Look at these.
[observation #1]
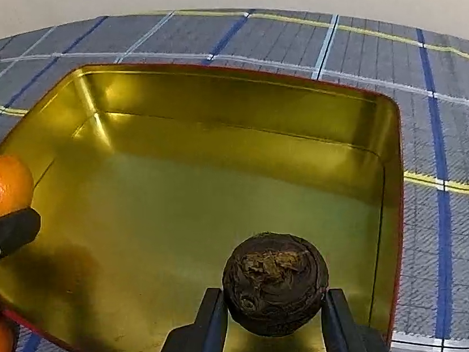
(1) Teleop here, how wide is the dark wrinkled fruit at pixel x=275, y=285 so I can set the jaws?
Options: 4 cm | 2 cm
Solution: 4 cm
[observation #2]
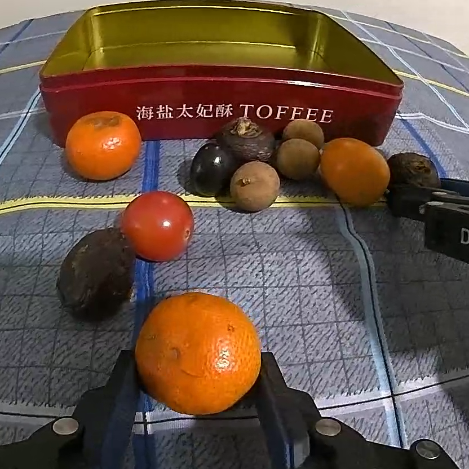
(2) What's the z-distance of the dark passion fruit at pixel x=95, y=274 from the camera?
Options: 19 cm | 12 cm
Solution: 12 cm
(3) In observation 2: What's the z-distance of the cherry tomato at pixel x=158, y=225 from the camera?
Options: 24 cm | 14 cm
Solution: 14 cm
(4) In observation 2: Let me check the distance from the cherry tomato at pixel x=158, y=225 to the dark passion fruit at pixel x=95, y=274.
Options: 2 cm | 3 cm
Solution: 3 cm
